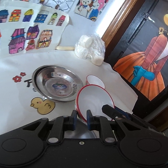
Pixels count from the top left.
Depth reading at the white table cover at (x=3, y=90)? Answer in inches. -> Around 8.1 inches.
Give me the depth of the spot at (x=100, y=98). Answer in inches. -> Depth: 7.8 inches.
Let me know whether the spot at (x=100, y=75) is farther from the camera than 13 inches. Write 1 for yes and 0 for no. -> 1
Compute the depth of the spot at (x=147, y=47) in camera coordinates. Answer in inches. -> About 28.5 inches from the camera.
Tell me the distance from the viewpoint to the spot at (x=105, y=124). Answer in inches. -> About 3.2 inches.
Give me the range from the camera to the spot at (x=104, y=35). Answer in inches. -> 26.5 inches from the camera.
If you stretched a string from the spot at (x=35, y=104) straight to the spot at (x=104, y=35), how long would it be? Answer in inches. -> I'd say 26.7 inches.
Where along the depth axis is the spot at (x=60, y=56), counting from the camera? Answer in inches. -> That's 18.9 inches.
